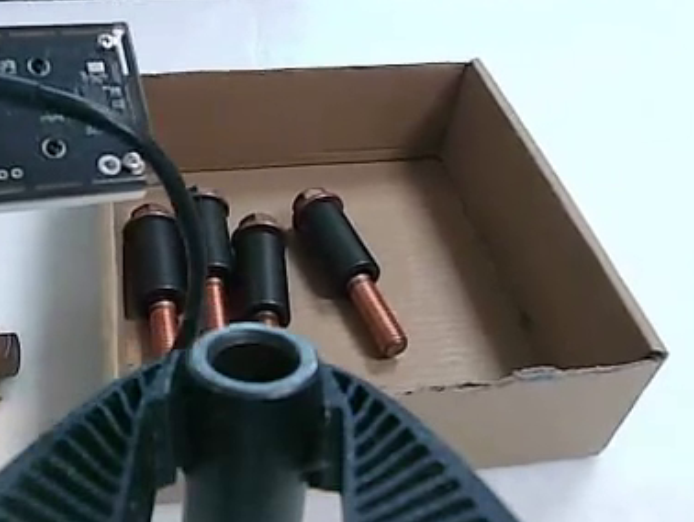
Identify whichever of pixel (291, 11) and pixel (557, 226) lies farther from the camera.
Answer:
pixel (291, 11)
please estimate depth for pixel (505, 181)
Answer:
around 30.9 cm
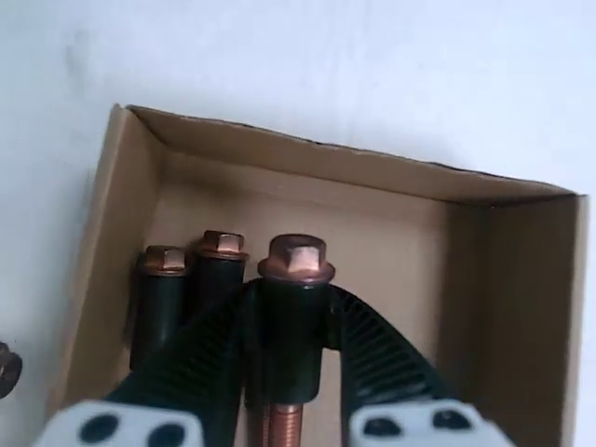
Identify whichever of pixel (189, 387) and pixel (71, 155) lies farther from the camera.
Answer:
pixel (71, 155)
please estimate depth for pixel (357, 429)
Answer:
around 7.4 cm
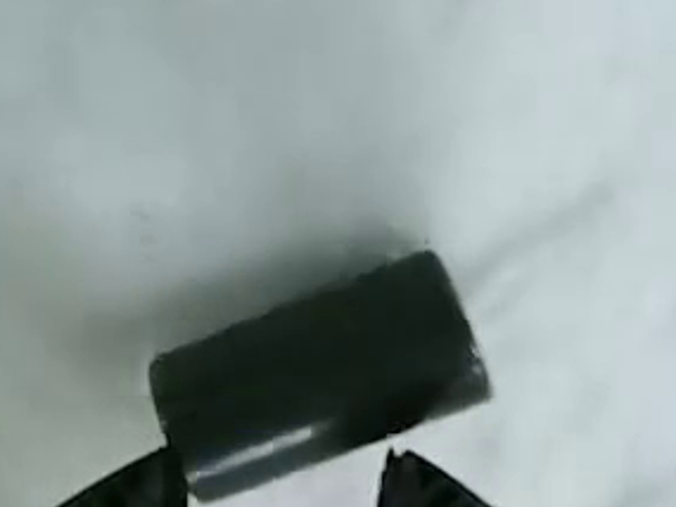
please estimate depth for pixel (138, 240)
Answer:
around 12.2 cm
